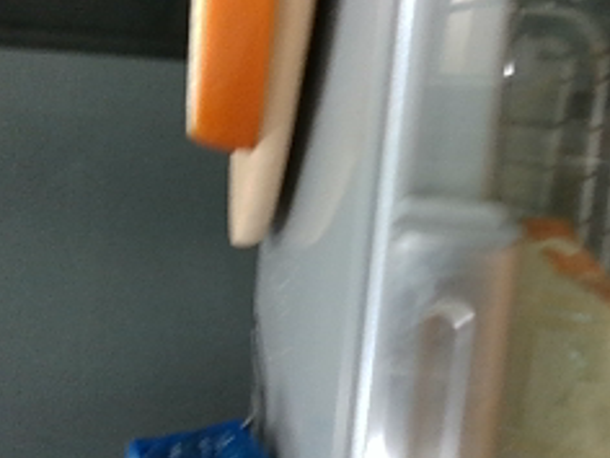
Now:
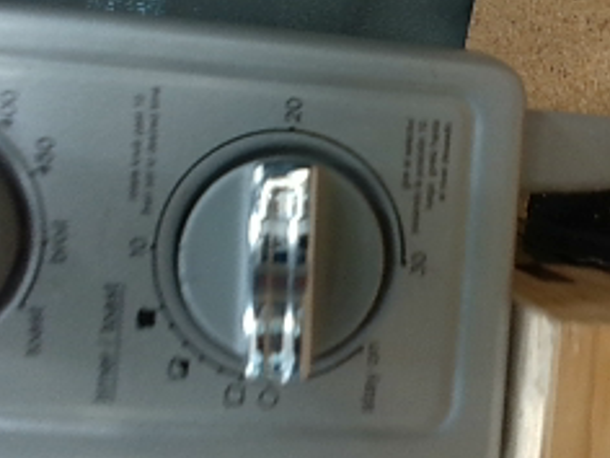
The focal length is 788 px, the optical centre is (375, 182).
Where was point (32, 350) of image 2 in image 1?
out of view
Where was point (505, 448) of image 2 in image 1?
out of view
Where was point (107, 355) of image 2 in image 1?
out of view
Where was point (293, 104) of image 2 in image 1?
out of view
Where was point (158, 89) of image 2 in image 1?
out of view
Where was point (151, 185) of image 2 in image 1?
out of view
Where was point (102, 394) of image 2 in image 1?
out of view
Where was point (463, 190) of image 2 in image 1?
out of view
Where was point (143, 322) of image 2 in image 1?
out of view
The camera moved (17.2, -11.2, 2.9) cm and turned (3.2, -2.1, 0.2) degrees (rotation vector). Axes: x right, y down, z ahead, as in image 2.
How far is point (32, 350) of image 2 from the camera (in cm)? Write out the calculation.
Same point in image 1: out of view, so can't triangulate
Depth ≈ 13.4 cm
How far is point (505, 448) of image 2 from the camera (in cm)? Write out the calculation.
Same point in image 1: out of view, so can't triangulate
Depth ≈ 14.9 cm
